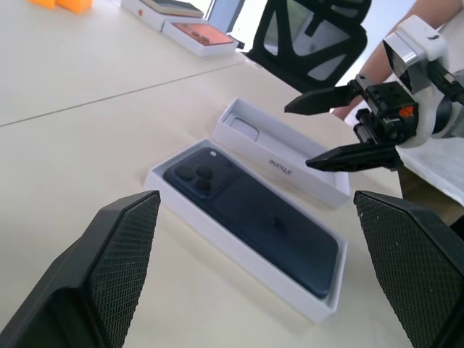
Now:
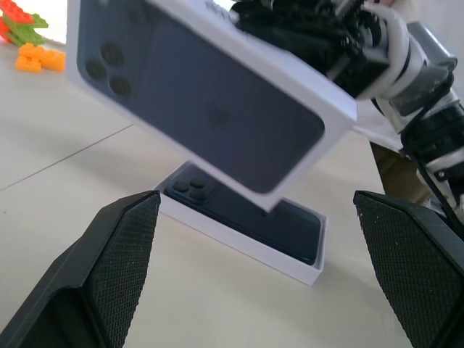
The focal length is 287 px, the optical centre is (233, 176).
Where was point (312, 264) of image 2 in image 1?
[322, 298]
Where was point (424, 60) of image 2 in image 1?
out of view
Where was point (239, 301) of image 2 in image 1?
[228, 332]
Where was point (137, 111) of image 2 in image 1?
moved
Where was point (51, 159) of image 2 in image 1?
[38, 108]
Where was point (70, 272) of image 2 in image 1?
on the gripper
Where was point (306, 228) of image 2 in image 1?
[321, 251]
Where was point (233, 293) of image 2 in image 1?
[222, 319]
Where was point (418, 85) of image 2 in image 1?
out of view
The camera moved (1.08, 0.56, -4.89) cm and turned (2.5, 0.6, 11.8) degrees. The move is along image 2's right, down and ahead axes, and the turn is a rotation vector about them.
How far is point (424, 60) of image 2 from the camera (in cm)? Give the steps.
Match in image 1: out of view, so can't triangulate
Estimated depth ≈ 21.3 cm
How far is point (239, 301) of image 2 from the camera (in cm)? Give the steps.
Match in image 1: (228, 332)
Lens distortion: small
Without the rotation = (228, 332) rotated by (-2.5, -0.6, -11.8) degrees = (259, 346)
Shift in y = 346 − 301 = 45 px
Pixels from centre = 346 − 176 = 170 px
Depth = (focal length × move down − pixels from centre × move ahead) ÷ shift = (287 × 0.56 − 170 × (-4.89)) ÷ 45 = (160.72 − (-831.3)) ÷ 45 = 992.02 ÷ 45 = 22.0 cm
